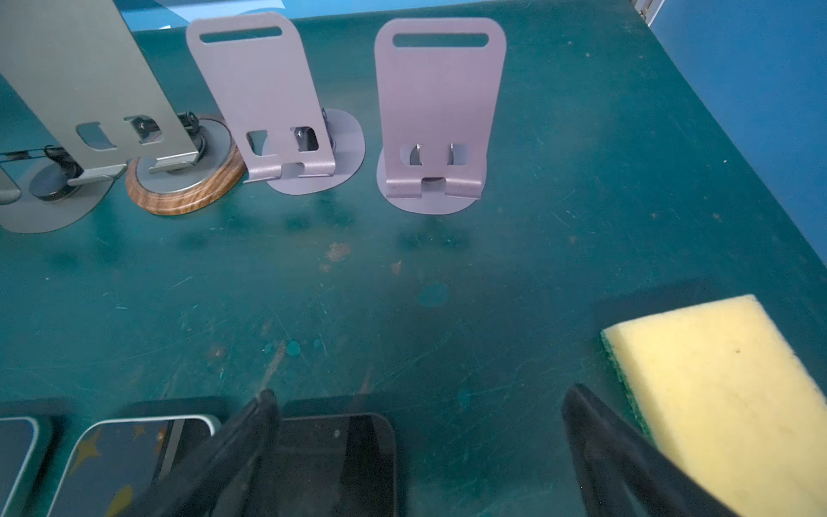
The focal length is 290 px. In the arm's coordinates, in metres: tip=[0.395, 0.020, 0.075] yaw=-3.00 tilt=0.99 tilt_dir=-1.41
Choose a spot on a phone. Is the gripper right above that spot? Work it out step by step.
Phone: at (127, 451)
Spot straight below the gripper: (417, 407)
Error right in the picture ≈ -0.141 m
Error up in the picture ≈ -0.015 m
Picture right, in the arm's axes = (cos(yaw), sin(yaw)) = (cos(-3.00), sin(-3.00)) = (-0.990, -0.141)
Picture up, in the arm's axes = (-sin(yaw), cos(yaw)) = (0.141, -0.990)
Move = error right · picture right + error up · picture up = -0.141 · (-0.990, -0.141) + (-0.015) · (0.141, -0.990) = (0.137, 0.035) m
Target = tip + move = (0.395, 0.020) + (0.137, 0.035) = (0.532, 0.055) m
Distance to move = √(0.137² + 0.035²) = 0.141 m
Lined up (within 0.02 m)? 0.141 ≥ 0.02, so no
